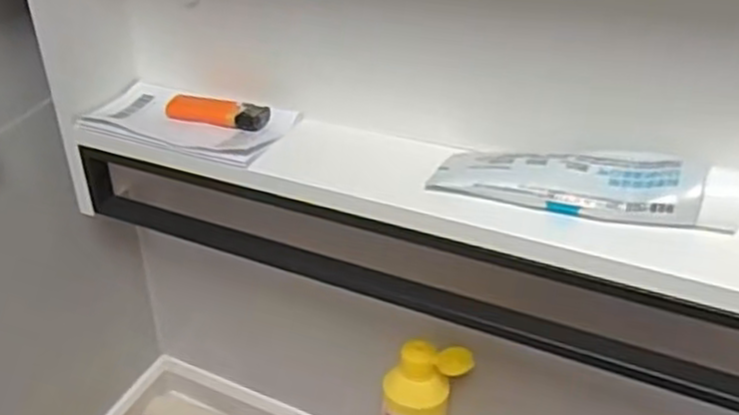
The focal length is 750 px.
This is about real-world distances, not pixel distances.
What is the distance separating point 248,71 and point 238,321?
0.338 meters

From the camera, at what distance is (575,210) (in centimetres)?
47.3

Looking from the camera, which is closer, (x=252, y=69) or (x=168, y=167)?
(x=168, y=167)

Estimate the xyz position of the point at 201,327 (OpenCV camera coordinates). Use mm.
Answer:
(-197, 140, 850)

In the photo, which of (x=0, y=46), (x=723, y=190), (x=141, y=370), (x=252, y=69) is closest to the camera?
(x=723, y=190)

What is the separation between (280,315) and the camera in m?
0.842

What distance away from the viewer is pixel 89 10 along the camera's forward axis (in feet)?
1.842

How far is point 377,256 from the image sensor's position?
0.694 m

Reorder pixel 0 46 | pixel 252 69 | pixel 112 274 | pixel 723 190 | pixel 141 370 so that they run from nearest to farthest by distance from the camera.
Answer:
pixel 723 190 < pixel 0 46 < pixel 252 69 < pixel 112 274 < pixel 141 370

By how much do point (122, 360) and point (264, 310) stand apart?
169mm

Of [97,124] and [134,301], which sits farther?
[134,301]

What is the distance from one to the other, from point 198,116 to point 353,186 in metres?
0.145

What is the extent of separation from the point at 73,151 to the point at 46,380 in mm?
262

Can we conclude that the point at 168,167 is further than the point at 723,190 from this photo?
Yes

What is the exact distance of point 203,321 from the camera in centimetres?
84.7

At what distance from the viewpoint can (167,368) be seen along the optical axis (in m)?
0.858

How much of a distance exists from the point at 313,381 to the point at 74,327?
291 mm

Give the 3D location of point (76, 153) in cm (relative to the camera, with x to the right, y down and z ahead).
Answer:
(-24.1, -4.6, 58.7)

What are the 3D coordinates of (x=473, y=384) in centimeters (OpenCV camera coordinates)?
(10.9, 19.9, 87.4)

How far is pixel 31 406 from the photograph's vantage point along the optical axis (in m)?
0.689

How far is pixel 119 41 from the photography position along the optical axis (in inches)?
23.52

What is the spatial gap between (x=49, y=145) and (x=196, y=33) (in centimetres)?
15.8

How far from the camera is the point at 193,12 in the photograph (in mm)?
589
